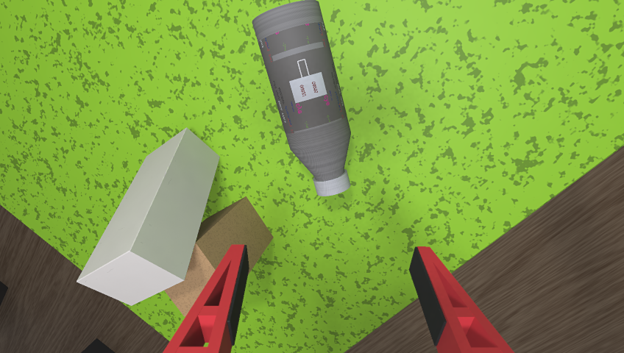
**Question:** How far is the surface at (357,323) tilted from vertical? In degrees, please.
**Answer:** 90 deg

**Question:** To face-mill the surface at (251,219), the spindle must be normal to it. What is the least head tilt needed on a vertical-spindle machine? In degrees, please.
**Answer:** 90 deg

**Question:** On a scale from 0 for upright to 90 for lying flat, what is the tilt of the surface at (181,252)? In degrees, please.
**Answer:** 0 deg

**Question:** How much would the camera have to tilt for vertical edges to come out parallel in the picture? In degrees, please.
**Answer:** 67 deg

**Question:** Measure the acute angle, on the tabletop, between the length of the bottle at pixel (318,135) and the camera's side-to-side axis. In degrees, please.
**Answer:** 74 deg

